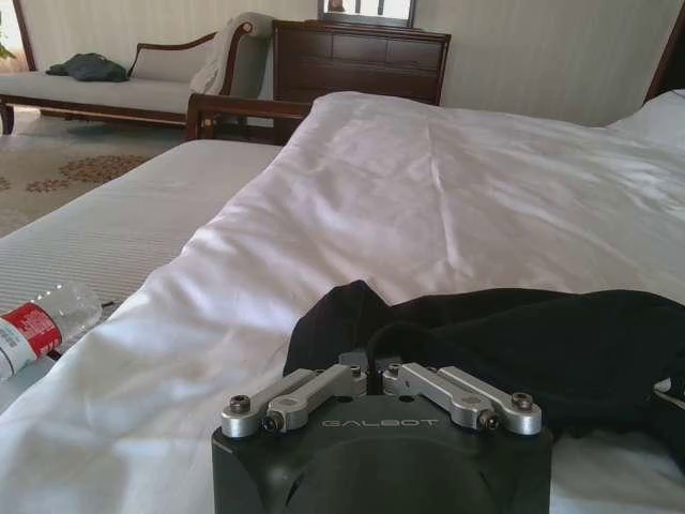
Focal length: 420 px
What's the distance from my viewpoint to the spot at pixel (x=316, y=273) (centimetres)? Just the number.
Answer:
39.4
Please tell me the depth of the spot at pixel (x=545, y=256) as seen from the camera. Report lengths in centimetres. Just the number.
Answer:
49.1
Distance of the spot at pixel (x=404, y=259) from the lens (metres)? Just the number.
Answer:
0.446
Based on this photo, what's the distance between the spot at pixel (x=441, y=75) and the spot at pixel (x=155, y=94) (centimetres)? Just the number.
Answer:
189.7
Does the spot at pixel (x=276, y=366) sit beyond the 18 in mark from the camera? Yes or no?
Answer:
No.
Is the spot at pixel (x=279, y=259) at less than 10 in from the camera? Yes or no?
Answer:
No.
